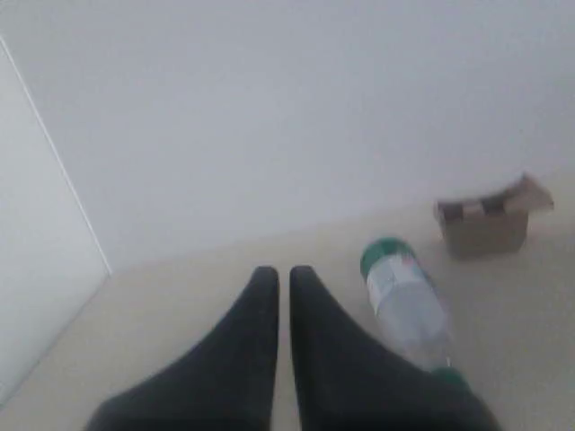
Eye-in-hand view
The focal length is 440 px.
the point at <109, 132> observed depth: 66 cm.
camera range to the point at <54, 347>: 60 cm.
the point at <72, 373> camera depth: 53 cm.
the point at <257, 204> camera distance: 72 cm.
